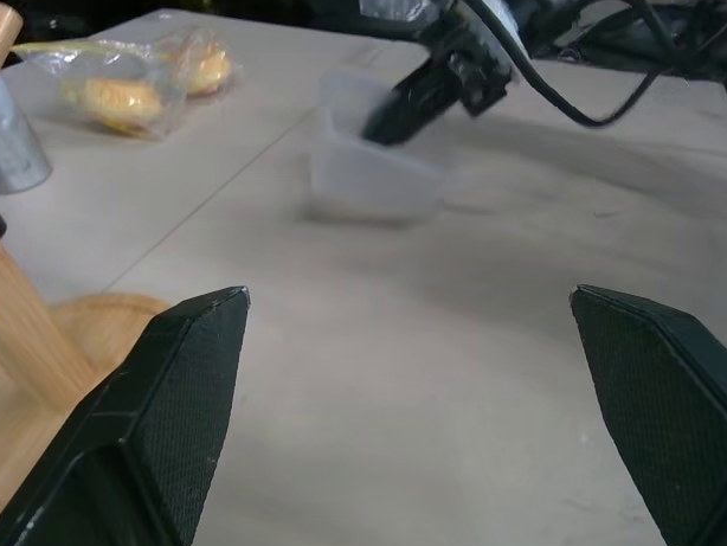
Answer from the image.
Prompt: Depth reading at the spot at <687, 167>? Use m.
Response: 0.385 meters

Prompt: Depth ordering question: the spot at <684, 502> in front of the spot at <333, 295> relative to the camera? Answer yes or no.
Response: yes

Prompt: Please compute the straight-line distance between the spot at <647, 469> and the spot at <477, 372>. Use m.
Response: 0.166 meters

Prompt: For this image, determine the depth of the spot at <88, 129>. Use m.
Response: 0.450 meters

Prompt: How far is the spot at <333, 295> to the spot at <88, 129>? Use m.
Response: 0.336 meters

